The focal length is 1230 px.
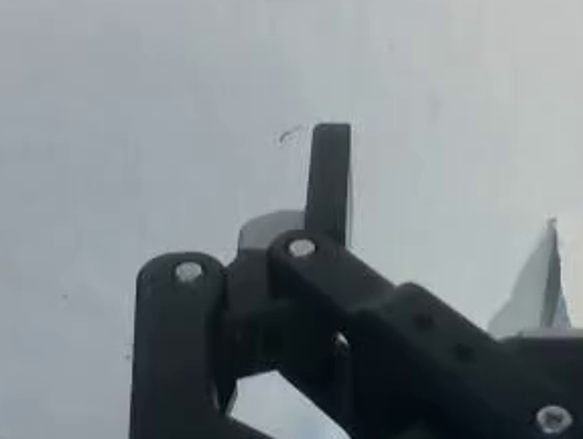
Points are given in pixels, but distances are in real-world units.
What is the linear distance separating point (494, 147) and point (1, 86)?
25.4cm

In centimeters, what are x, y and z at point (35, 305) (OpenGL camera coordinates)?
(-15.3, -5.3, -76.5)

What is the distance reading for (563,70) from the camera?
2.002 feet

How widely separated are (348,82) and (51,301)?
0.810 ft

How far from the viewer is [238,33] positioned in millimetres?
618

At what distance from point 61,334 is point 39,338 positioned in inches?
0.61

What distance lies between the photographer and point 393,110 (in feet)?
2.092

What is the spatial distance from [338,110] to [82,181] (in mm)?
151

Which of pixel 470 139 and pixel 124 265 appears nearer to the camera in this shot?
pixel 470 139

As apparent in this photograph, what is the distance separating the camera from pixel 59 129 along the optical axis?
671mm

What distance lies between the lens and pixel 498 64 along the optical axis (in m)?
0.612

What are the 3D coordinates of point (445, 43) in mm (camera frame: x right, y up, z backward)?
(75, 86, -608)

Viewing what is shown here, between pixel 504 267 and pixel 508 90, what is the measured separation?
0.123 metres

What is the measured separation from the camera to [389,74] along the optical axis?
2.044ft

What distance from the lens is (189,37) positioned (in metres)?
0.623

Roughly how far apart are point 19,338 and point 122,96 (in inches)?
8.26

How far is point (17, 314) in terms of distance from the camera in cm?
77.1

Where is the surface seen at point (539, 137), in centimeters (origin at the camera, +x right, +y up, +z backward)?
(12.9, 4.3, -63.9)

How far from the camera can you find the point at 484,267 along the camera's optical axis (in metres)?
0.704
